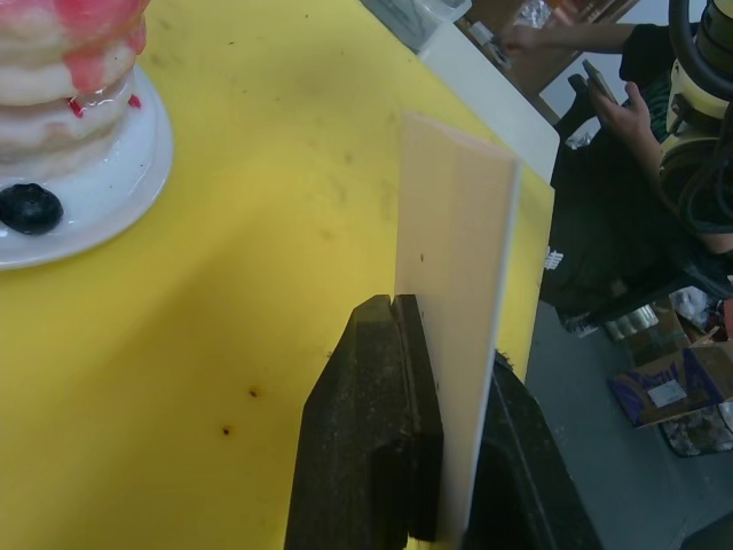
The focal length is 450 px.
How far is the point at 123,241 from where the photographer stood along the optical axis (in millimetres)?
150

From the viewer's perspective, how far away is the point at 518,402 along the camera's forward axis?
64 millimetres

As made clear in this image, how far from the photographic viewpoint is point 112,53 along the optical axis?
0.381 ft

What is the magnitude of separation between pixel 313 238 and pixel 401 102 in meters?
0.169

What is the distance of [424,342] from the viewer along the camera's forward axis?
0.230ft

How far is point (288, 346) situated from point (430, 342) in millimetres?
105

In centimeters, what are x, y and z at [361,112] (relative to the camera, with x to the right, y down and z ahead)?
(-0.3, -9.9, 28.0)

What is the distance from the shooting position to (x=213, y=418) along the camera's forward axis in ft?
0.439

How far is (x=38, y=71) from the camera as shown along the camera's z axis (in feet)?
0.340

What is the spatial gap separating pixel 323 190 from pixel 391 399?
17.2 cm

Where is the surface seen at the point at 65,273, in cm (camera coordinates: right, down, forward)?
(-9.1, 0.0, 13.6)

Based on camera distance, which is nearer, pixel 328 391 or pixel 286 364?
pixel 328 391

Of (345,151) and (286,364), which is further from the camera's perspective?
(345,151)

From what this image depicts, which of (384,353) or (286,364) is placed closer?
(384,353)

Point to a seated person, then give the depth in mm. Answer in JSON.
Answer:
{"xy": [641, 102], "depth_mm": 865}

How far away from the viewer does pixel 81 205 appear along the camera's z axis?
13.0 cm

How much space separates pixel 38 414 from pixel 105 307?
35 mm

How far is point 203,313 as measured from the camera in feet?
0.499
